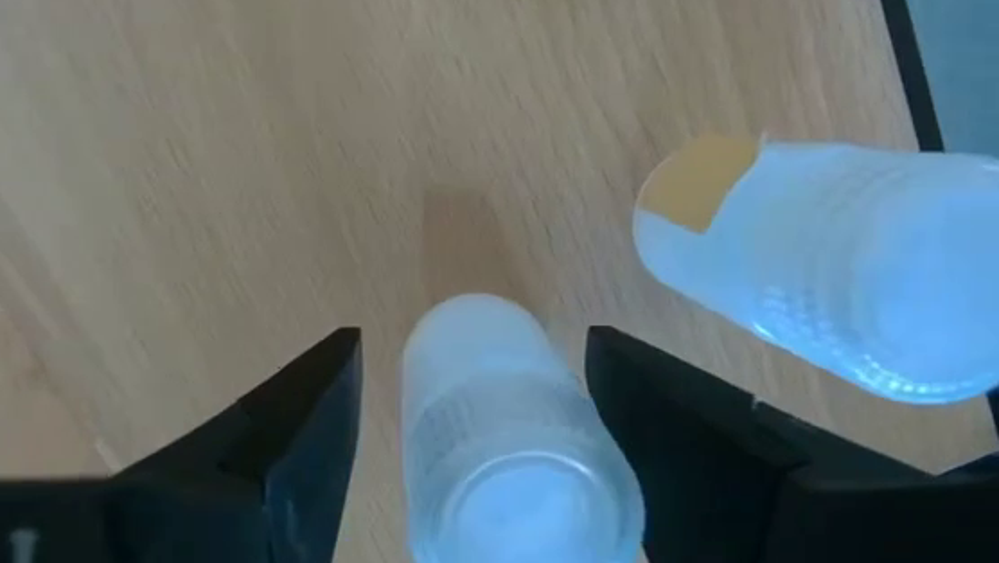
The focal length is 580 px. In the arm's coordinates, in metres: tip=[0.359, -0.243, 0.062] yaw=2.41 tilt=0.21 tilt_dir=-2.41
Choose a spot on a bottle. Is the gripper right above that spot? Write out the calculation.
Bottle: pixel (525, 502)
Spot straight below the gripper: (479, 353)
Error right in the picture: about 0.002 m
Error up in the picture: about -0.009 m
Picture right, in the arm's axes = (cos(yaw), sin(yaw)) = (cos(2.41), sin(2.41)) = (-0.744, 0.668)
Picture up, in the arm's axes = (-sin(yaw), cos(yaw)) = (-0.668, -0.744)
Move = error right * picture right + error up * picture up = 0.002 * (-0.744, 0.668) + (-0.009) * (-0.668, -0.744) = (0.005, 0.008) m
Target = tip + move = (0.359, -0.243) + (0.005, 0.008) = (0.364, -0.235) m
Length of the move = sqrt(0.005^2 + 0.008^2) = 0.009 m
Lined up (within 0.02 m)? 0.009 < 0.02, so yes
